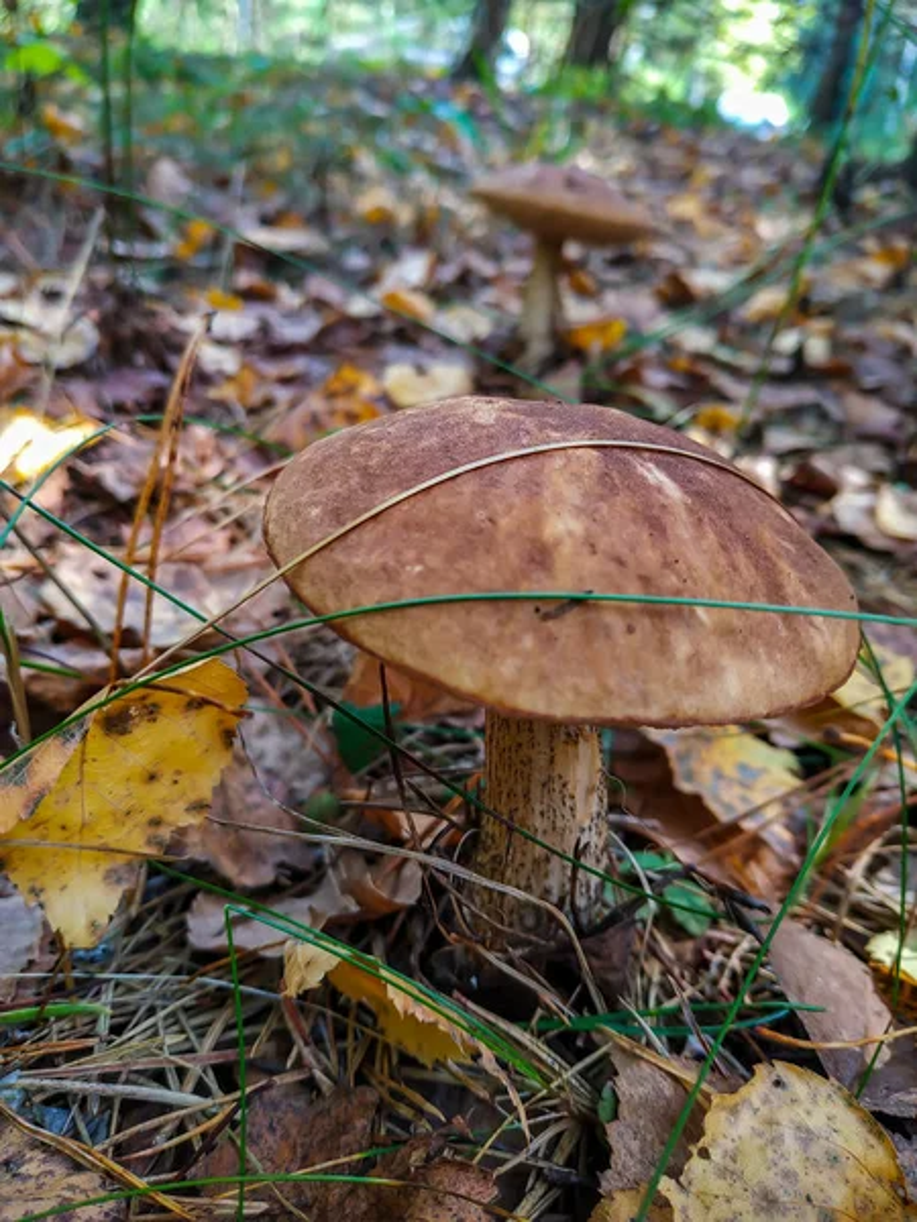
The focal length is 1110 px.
The mushroom stem at (545, 811) measures 23 mm across.
The dry brown leaf at (300, 1147) measures 32 mm across.
The estimate for the length of the mushroom cap at (563, 552) is 92 mm.
